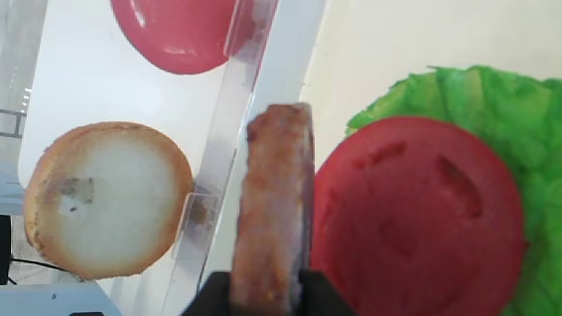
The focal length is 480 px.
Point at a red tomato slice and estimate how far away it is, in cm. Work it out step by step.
Pixel: (419, 237)
Endpoints: (340, 145), (502, 310)
Size in pixels = √((502 − 340)² + (310 − 145)²) = 231 px
True size ≈ 8.0 cm
Depth = focal length × true size ÷ size in pixels = 480 × 8.0 ÷ 231 = 16.6 cm
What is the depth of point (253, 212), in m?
0.104
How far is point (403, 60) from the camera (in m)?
0.206
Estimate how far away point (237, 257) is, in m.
0.103
